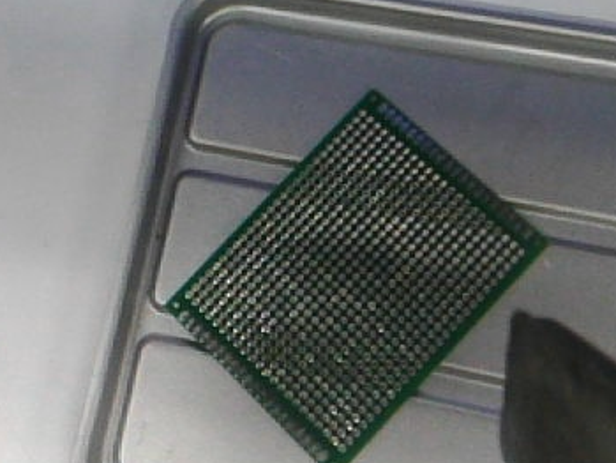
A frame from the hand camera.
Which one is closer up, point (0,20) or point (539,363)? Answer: point (539,363)
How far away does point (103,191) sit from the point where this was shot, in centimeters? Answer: 22.9 centimeters
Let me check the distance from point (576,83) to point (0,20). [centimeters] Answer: 15.7 centimeters
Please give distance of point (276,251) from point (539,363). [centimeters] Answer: 12.0 centimeters
